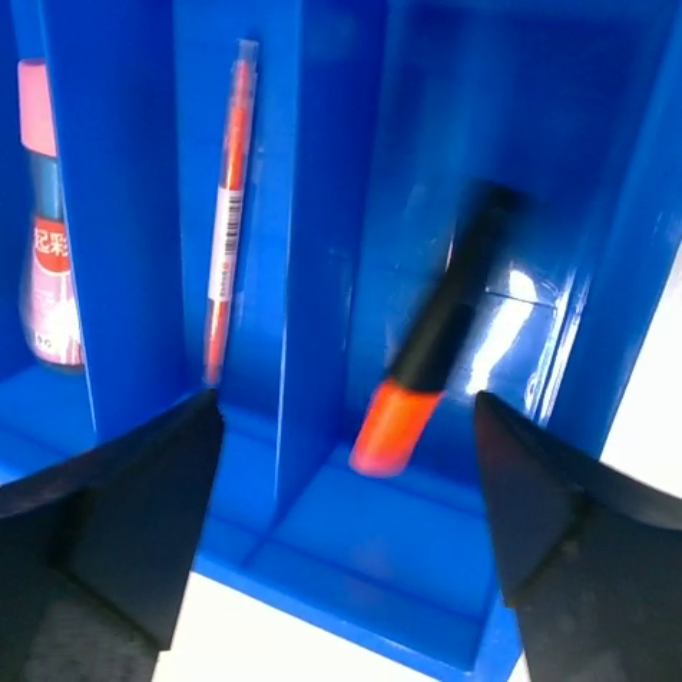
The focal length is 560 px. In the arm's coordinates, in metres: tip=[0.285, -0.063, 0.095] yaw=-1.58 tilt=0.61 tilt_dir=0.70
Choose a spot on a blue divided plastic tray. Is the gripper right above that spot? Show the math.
Blue divided plastic tray: pixel (579, 101)
Going straight down, the gripper lands at: (416, 330)
Error right in the image ~ 0.040 m
Error up in the image ~ 0.074 m
Image right, in the arm's axes = (cos(yaw), sin(yaw)) = (cos(-1.58), sin(-1.58)) = (-0.009, -1.000)
Image up, in the arm's axes = (-sin(yaw), cos(yaw)) = (1.000, -0.009)
Move = error right * image right + error up * image up = 0.040 * (-0.009, -1.000) + 0.074 * (1.000, -0.009) = (0.074, -0.041) m
New position = tip + move = (0.285, -0.063) + (0.074, -0.041) = (0.359, -0.104) m
Length of the move = sqrt(0.074**2 + (-0.041)**2) = 0.085 m
Lined up (within 0.02 m)? 0.085 >= 0.02, so no
